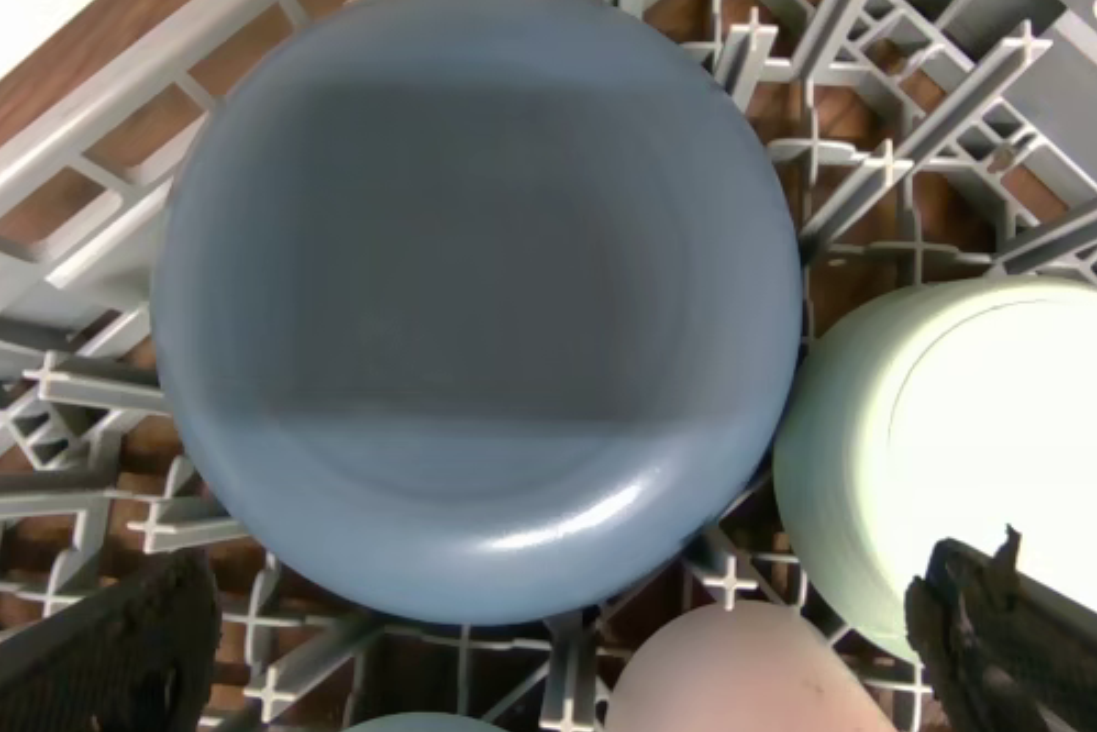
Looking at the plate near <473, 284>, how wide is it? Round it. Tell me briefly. Close to 17 cm.
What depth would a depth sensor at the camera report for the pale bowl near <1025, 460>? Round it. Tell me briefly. Somewhere near 17 cm.
